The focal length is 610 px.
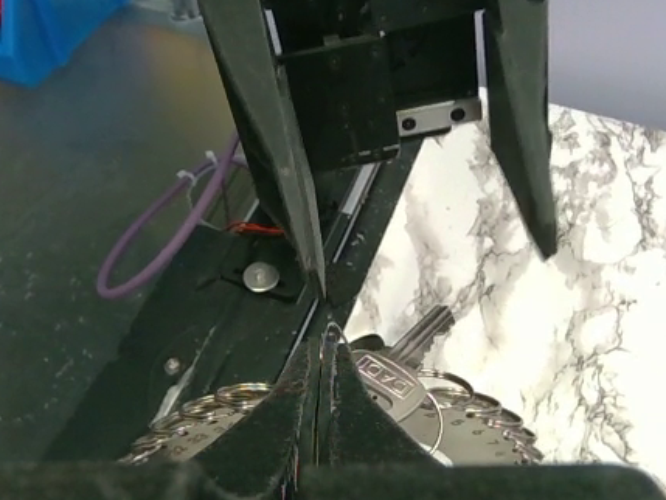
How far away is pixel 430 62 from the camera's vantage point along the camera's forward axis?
0.233 metres

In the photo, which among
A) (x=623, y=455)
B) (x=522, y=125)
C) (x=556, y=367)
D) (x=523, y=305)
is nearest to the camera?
(x=522, y=125)

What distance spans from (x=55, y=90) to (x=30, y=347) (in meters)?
0.321

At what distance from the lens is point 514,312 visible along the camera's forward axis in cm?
49.2

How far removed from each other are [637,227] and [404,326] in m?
0.252

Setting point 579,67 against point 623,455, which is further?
point 579,67

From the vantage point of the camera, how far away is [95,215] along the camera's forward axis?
55.0cm

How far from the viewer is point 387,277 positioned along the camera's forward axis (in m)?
0.514

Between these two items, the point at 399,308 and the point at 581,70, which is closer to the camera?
the point at 399,308

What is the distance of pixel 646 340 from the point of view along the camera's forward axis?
478 millimetres

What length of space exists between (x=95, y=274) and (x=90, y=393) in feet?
0.363

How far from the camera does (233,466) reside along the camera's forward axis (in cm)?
7.8

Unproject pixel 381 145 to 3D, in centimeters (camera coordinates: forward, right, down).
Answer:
(24.1, 1.9, -4.1)

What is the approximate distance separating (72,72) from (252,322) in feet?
1.285

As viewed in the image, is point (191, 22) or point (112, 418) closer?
point (112, 418)

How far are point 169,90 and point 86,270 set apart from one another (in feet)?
0.804

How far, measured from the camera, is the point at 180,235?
0.527 metres

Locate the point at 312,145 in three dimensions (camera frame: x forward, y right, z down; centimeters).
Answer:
(23.8, -0.8, -4.0)

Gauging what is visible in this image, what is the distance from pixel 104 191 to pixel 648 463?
19.70 inches

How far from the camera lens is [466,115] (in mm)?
243

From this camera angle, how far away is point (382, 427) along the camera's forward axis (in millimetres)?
92

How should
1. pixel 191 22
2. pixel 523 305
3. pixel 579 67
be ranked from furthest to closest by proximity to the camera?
pixel 191 22 > pixel 579 67 > pixel 523 305

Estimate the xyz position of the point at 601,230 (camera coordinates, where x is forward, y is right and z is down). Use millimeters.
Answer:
(553, 247, -18)
